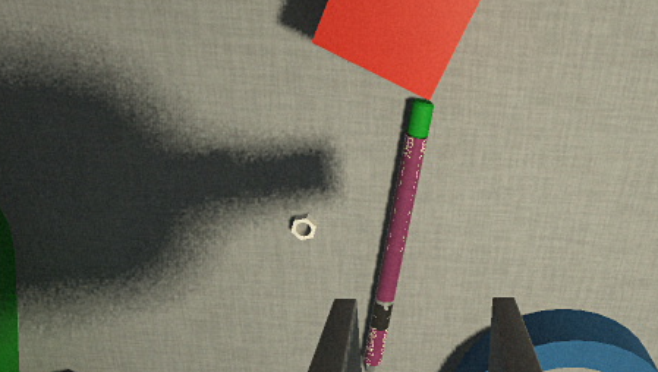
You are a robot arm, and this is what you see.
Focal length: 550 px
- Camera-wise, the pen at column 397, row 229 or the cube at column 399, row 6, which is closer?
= cube
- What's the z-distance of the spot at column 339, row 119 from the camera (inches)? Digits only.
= 8.9
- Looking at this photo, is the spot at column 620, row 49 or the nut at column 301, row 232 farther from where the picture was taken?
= nut at column 301, row 232
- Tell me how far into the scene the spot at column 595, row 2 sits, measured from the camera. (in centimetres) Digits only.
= 19.2
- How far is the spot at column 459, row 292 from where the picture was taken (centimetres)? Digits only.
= 24.8
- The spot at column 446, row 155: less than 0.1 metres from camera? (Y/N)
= N
